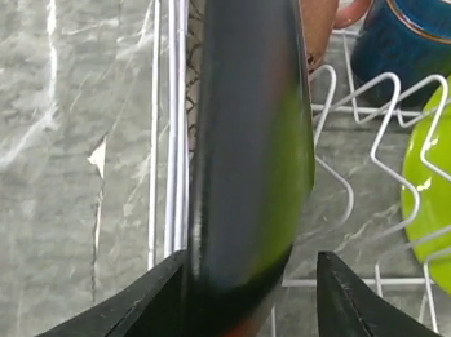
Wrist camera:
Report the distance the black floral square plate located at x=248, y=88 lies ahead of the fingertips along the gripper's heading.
1.6 cm
